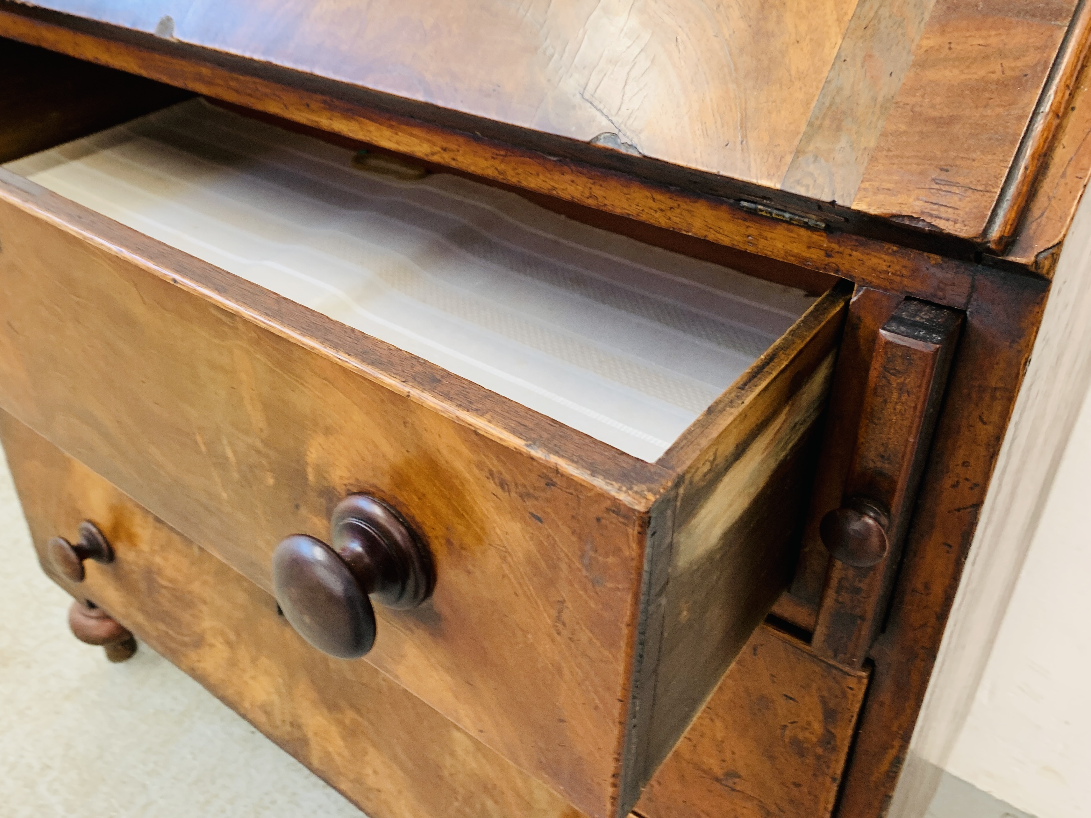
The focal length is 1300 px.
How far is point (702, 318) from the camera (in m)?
0.686
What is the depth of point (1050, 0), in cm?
47.5
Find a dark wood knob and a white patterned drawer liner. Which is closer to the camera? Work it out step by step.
Dark wood knob: at (350, 575), depth ≈ 50.9 cm
White patterned drawer liner: at (437, 266), depth ≈ 75.3 cm
Comparison: 50.9 < 75.3
Closer: dark wood knob
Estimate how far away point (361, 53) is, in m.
0.623
